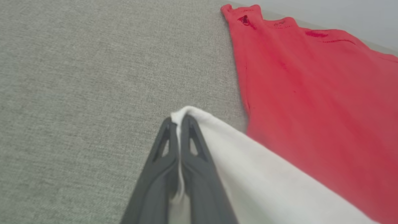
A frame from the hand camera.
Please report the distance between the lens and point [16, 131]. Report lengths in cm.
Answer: ~13 cm.
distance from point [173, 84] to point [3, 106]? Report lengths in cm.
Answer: ~11 cm.
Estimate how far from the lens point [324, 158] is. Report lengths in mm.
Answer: ~175 mm.
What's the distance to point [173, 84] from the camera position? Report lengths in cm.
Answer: ~19 cm.
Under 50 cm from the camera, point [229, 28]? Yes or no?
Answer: Yes.
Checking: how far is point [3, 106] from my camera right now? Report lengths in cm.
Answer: ~14 cm.
